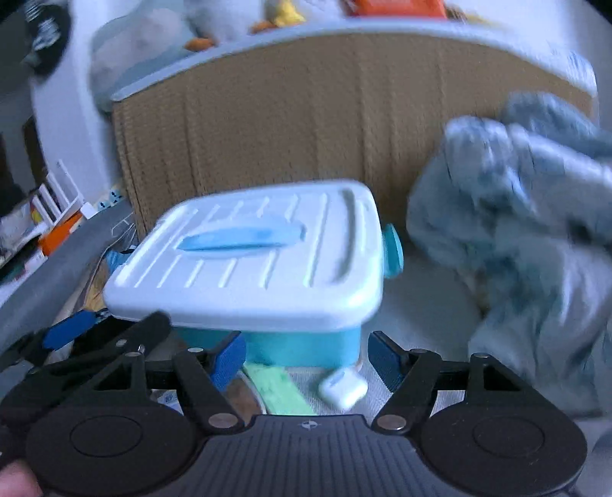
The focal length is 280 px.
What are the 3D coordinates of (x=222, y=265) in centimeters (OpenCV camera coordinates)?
(-7.0, -0.5, 22.9)

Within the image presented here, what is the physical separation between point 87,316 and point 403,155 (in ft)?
1.70

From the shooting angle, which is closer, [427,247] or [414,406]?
[414,406]

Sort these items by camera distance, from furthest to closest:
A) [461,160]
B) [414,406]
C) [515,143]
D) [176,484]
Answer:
[461,160] → [515,143] → [414,406] → [176,484]

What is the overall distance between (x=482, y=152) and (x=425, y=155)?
220 mm

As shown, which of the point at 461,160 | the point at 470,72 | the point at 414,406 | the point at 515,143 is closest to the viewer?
the point at 414,406

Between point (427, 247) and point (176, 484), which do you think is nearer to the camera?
point (176, 484)

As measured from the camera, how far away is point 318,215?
10.61 inches

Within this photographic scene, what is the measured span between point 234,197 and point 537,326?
0.37 metres

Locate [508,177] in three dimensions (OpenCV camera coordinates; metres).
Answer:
(0.195, -0.091, 0.215)

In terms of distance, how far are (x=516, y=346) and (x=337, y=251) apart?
0.22m

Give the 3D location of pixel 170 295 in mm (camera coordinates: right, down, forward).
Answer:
(-106, 18, 203)

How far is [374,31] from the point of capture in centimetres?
35.6

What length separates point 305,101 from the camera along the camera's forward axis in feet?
1.44

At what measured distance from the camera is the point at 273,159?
19.61 inches

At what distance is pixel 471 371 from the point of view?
0.241 ft

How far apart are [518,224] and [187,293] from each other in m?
0.32

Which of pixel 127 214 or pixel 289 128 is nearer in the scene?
pixel 289 128

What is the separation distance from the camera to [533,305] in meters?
0.23

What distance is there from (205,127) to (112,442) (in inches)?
21.85

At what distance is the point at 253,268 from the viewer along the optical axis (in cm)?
21.8

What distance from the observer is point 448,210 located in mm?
363

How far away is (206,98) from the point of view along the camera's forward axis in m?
0.44
